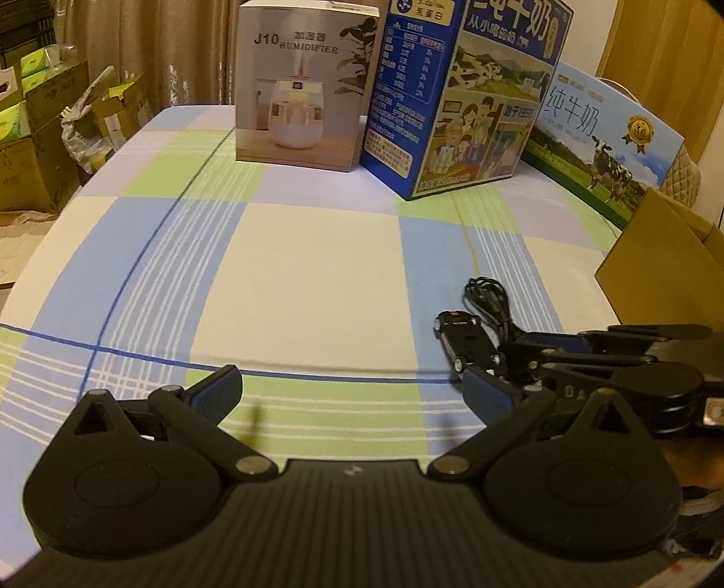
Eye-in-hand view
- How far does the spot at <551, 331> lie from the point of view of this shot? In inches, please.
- Roughly 9.9 inches from the viewpoint.
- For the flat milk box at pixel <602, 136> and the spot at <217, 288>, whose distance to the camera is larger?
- Looks like the flat milk box at pixel <602, 136>.
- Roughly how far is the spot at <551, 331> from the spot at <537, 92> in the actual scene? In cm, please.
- Approximately 30.0 centimetres.
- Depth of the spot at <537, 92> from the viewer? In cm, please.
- It's 32.7 centimetres away.
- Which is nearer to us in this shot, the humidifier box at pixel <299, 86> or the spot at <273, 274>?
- It looks like the spot at <273, 274> is nearer.
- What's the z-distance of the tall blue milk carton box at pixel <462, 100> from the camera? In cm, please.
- 27.5 centimetres from the camera.
